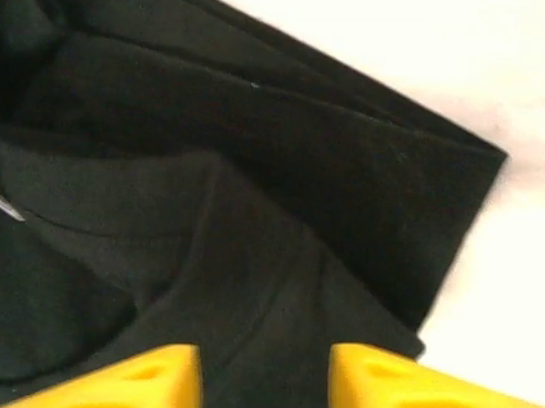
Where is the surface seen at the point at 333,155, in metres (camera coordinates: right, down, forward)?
(0.017, -0.014, 0.145)

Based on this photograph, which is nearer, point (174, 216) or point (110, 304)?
point (174, 216)

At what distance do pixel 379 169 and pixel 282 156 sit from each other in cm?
2.8

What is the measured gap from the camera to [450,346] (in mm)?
143

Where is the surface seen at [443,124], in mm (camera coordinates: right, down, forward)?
(46, -22, 136)

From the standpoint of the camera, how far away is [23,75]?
166mm

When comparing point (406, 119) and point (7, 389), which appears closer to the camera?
point (406, 119)

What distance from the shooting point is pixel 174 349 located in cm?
8.8

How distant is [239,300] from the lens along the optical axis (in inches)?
5.27

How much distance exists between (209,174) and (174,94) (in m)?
0.043

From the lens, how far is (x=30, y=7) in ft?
0.487

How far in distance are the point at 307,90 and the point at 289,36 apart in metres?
0.018

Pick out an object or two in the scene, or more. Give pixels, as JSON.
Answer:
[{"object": "cloth", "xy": [237, 155]}]

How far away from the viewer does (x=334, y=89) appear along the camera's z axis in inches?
5.64

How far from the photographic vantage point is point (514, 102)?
13.2 cm

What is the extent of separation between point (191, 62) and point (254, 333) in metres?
0.084

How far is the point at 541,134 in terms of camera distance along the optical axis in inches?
5.15
